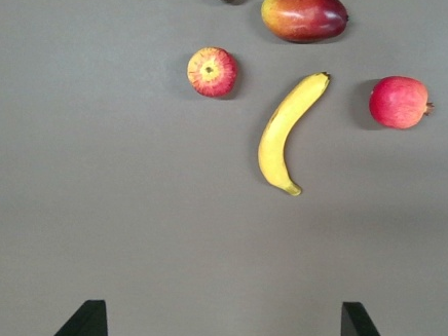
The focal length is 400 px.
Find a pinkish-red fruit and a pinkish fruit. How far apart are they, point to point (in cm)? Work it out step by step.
Pinkish-red fruit: pixel (400, 105), depth ≈ 54.3 cm
Pinkish fruit: pixel (212, 69), depth ≈ 56.0 cm
Gap in the image plane ≈ 26.4 cm
Depth gap = 56.0 − 54.3 = 1.7 cm
Straight-line distance = √(gap in the image plane² + depth gap²) = √(26.4² + 1.7²) = 26.5 cm
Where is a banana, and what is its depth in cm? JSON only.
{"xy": [312, 85], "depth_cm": 58.3}
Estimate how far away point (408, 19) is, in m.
0.588
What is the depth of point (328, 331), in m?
0.686
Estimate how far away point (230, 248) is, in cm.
67.1
